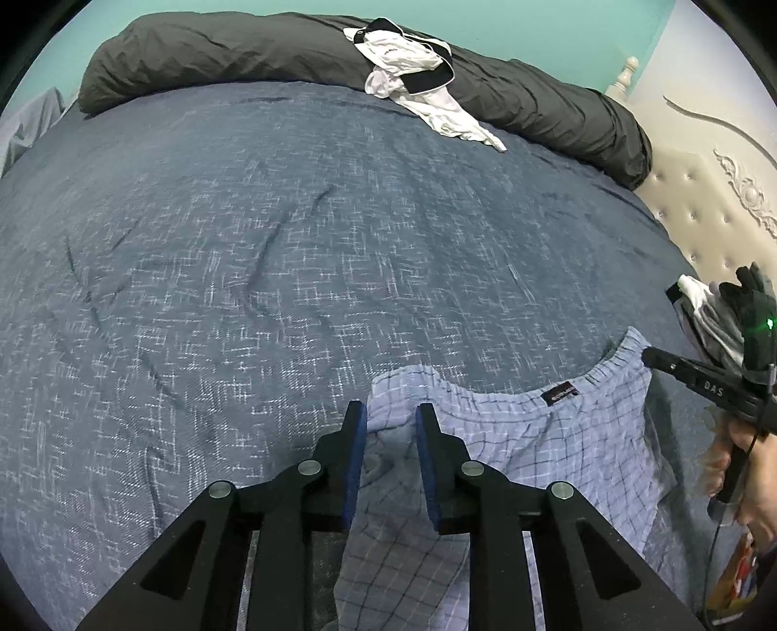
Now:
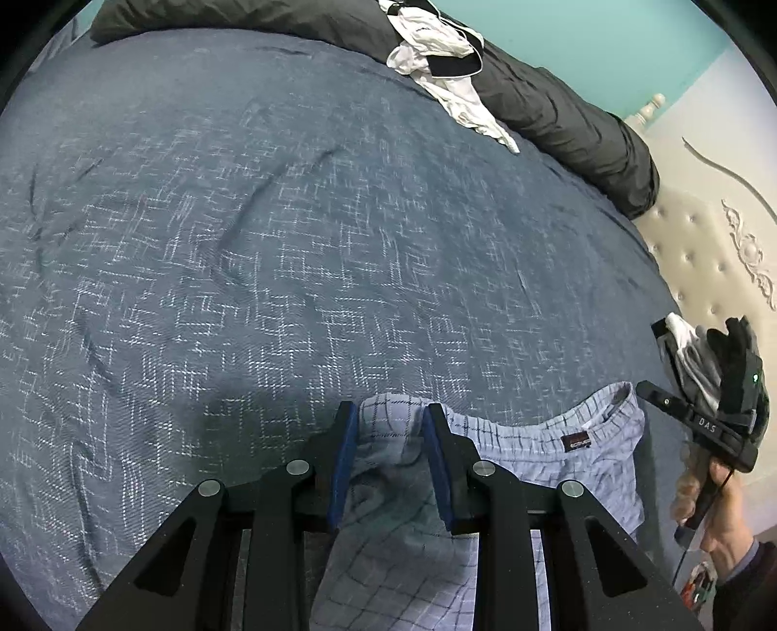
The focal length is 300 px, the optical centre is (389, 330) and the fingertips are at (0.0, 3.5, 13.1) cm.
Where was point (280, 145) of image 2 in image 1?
[281, 195]
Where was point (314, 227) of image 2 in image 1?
[320, 261]
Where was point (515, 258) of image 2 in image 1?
[505, 254]
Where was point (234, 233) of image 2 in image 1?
[257, 277]
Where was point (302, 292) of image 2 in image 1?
[317, 314]
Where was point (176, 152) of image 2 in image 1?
[195, 216]
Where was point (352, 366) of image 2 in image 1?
[363, 365]
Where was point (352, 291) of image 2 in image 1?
[358, 308]
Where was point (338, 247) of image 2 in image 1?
[342, 274]
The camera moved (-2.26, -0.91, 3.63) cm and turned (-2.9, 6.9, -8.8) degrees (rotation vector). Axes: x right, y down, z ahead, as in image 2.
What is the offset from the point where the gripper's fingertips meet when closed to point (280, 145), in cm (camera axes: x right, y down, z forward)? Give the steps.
Same point in image 1: (281, 195)
Lens distortion: too large to triangulate
Depth by eye ≈ 19.0 cm
Right of the camera ≈ -8.5 cm
Down from the camera ≈ -14.4 cm
Offset = (right, down, depth) - fingertips = (-8.5, -14.4, 19.0) - (0.0, 3.5, 13.1) = (-8.5, -17.9, 5.9) cm
Between the fingers? no
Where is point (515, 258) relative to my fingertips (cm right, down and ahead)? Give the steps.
Same point in image 1: (505, 254)
Lens distortion: small
With the camera's turn undone = (505, 254) rotated by (2.9, -6.9, 8.8) degrees = (477, 257)
Shift in x = 477 - 515 = -38 px
Pixels from centre = 477 - 389 = 88 px
Depth = (focal length · move right - pixels from centre · move ahead) / shift = (300 · (-2.26) - 88 · 3.63) / (-38) = (-678 - 319.44) / (-38) = -997.44 / (-38) = 26.2 cm
Right of the camera ≈ 12.1 cm
Down from the camera ≈ -6.8 cm
Offset = (right, down, depth) - fingertips = (12.1, -6.8, 26.2) - (0.0, 3.5, 13.1) = (12.1, -10.3, 13.1) cm
Between the fingers? no
